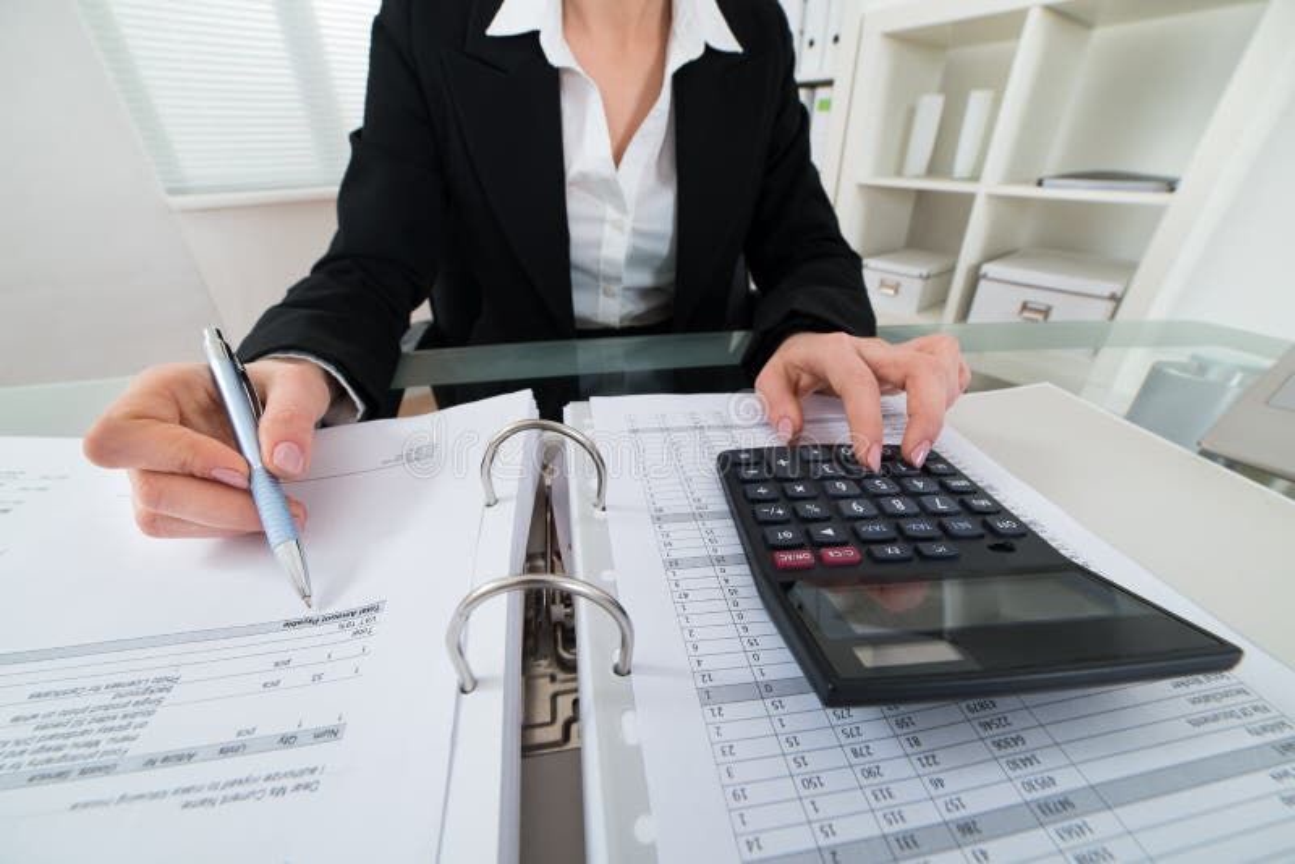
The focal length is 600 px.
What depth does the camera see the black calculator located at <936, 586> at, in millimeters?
195 millimeters
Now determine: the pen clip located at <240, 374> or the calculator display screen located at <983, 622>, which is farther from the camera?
the pen clip
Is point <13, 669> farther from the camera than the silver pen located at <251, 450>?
nope
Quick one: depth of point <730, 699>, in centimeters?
17.2 centimeters
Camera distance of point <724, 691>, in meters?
0.174 meters
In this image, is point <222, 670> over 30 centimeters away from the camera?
nope
